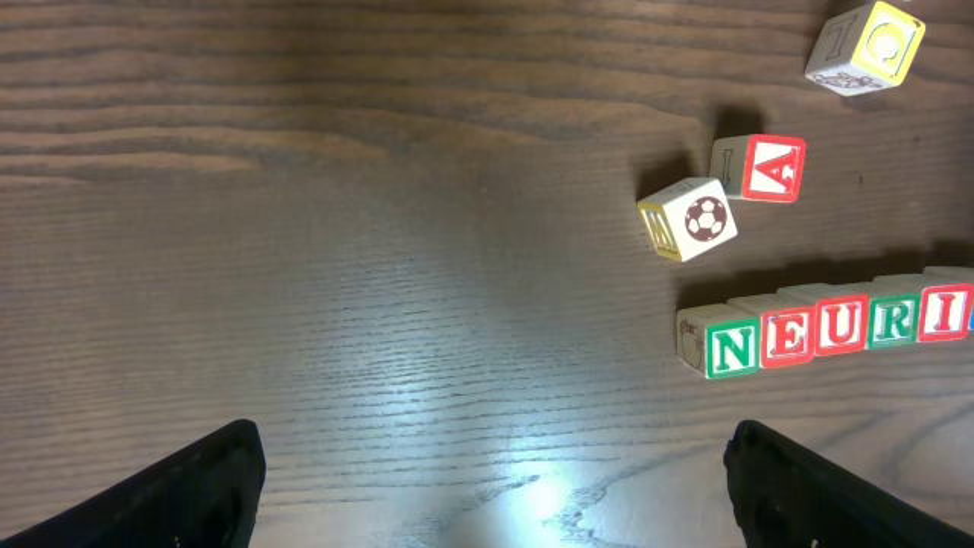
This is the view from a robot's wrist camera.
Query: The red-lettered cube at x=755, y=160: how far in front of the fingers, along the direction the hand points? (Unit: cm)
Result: 16.0 cm.
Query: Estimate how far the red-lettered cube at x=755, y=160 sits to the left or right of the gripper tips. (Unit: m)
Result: Right: 0.124 m.
